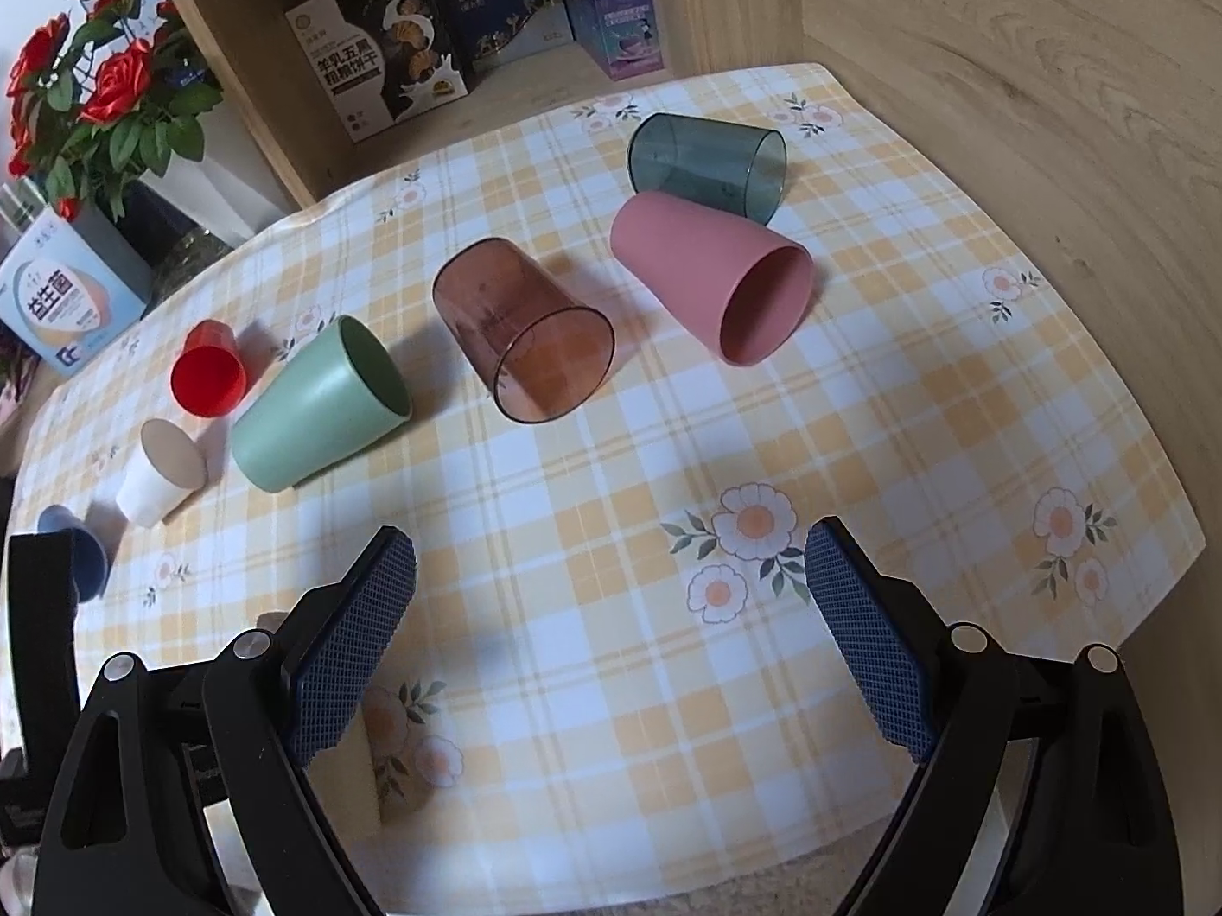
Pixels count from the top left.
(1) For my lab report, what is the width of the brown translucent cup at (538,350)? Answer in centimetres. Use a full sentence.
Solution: The real width of the brown translucent cup at (538,350) is roughly 6.0 centimetres.
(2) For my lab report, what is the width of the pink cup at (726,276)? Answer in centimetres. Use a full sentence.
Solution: The real width of the pink cup at (726,276) is roughly 6.2 centimetres.
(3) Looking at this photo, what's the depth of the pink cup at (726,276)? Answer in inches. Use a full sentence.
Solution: Seen from the camera, the pink cup at (726,276) lies at a depth of 9.3 inches.
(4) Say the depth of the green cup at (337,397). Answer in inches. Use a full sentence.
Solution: Looking through the camera, the green cup at (337,397) is about 10.0 inches away.
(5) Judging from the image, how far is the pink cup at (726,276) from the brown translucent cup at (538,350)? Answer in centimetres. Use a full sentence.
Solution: The distance separating the pink cup at (726,276) and the brown translucent cup at (538,350) is roughly 9.7 centimetres.
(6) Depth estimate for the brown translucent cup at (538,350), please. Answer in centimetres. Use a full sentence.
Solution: The brown translucent cup at (538,350) is at a depth of 26.3 centimetres.
